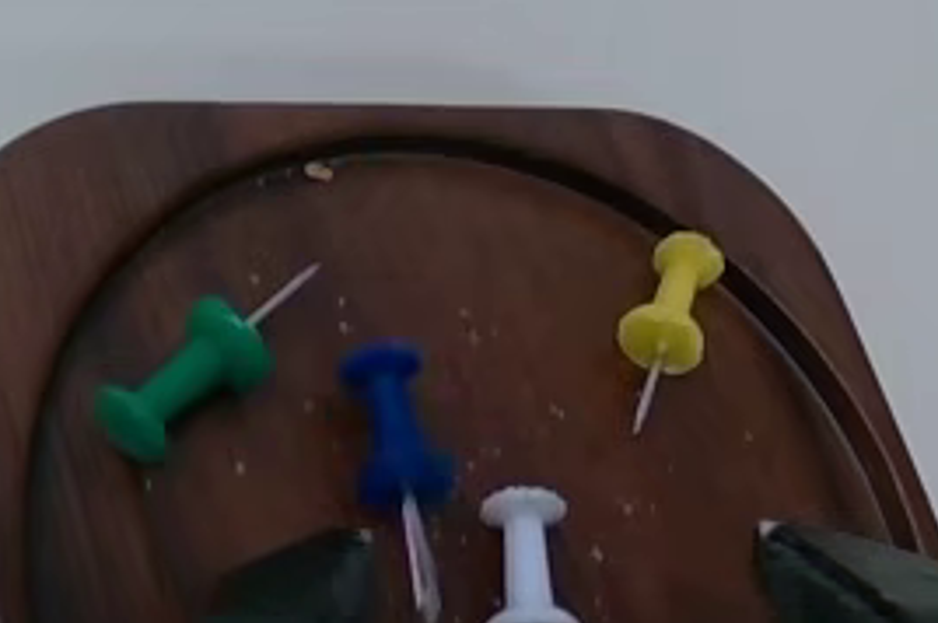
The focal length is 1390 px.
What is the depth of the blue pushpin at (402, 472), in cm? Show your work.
Physical size ≈ 2.6 cm
Opposite edges: (367, 345), (440, 604)
Size in pixels = √((440 − 367)² + (604 − 345)²) = 269 px
Distance = focal length × physical size / size in pixels = 1390 × 2.6 / 269 = 13.4 cm
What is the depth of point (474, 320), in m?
0.144
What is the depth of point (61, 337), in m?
0.119
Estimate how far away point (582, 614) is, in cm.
13.2
